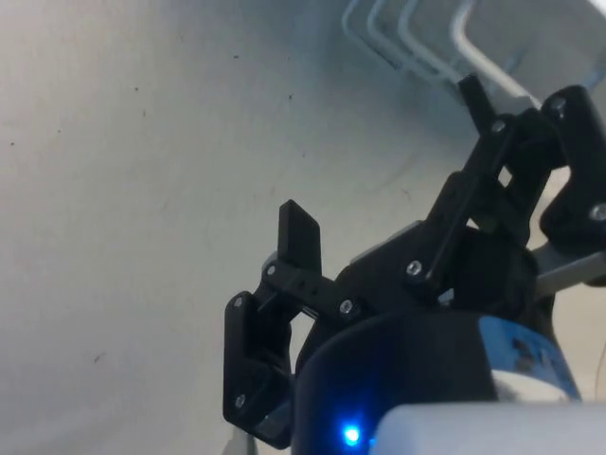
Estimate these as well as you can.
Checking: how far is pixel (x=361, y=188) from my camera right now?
55.0 centimetres.

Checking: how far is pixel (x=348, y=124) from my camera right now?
52.7 centimetres.

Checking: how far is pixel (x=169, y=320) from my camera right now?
57.9 centimetres.

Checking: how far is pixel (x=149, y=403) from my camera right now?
60.9 centimetres.

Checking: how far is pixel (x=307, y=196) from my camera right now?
54.8 centimetres.

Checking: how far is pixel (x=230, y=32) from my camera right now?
48.9 centimetres.

